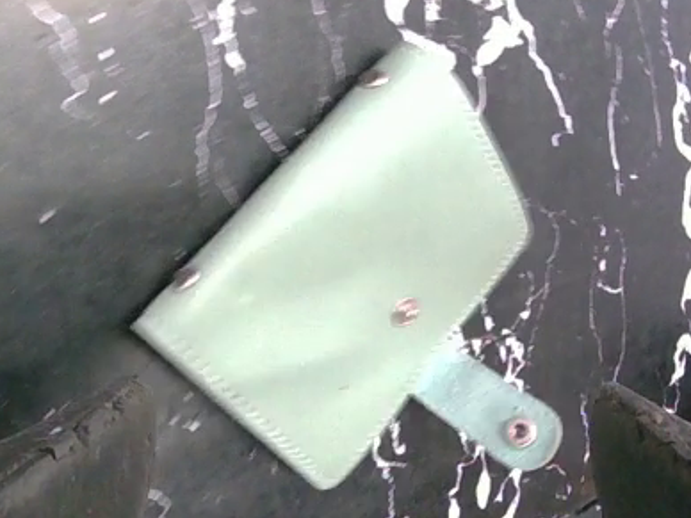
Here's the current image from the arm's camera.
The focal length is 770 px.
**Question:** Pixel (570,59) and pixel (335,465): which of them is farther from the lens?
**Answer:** pixel (570,59)

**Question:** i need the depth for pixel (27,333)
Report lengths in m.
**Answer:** roughly 0.175 meters

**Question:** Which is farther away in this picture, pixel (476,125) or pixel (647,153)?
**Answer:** pixel (647,153)

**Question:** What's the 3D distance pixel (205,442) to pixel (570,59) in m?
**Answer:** roughly 0.173 meters

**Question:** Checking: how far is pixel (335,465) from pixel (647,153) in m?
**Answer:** roughly 0.176 meters

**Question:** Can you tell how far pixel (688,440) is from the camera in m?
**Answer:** roughly 0.105 meters

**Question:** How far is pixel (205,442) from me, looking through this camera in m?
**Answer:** roughly 0.205 meters

